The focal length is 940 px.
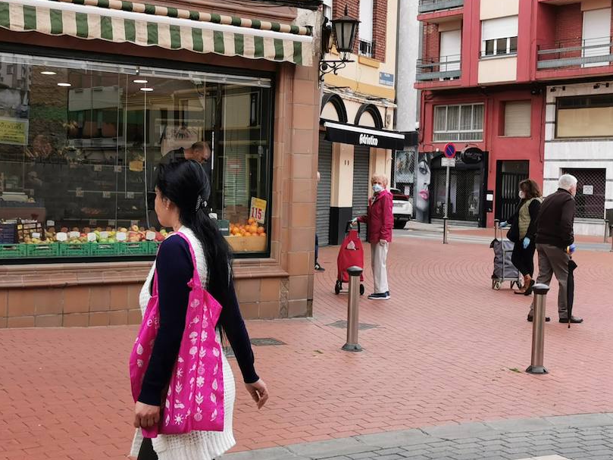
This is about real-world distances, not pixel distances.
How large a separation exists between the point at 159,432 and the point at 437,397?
4744mm

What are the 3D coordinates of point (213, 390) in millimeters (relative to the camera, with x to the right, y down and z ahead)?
(-354, 610, 3573)

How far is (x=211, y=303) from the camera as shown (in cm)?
361

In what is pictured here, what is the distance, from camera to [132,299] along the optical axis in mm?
10575

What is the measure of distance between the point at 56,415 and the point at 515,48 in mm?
35212

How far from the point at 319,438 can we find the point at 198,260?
127 inches

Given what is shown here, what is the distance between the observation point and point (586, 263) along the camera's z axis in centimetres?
2250

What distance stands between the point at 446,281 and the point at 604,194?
70.2 ft

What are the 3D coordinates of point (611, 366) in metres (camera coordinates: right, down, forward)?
(3.12, 1.40, 9.73)

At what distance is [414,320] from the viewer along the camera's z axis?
1218cm

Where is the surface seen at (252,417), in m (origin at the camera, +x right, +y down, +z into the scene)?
(-0.40, 1.39, 6.98)

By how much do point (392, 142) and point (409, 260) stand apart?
4333 mm

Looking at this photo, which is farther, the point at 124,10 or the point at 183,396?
the point at 124,10

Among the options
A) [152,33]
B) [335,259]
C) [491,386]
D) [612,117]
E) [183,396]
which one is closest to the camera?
[183,396]

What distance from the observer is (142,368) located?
362 centimetres

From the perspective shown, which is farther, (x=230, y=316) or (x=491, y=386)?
(x=491, y=386)

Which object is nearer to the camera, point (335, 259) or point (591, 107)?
point (335, 259)

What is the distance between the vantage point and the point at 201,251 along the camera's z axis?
3.65 metres

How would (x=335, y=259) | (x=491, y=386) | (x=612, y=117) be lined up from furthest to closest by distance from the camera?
(x=612, y=117), (x=335, y=259), (x=491, y=386)

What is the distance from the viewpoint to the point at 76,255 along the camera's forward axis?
10.6 m

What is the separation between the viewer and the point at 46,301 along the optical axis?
9.97m

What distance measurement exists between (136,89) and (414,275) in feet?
27.9

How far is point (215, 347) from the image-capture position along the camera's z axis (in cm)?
360
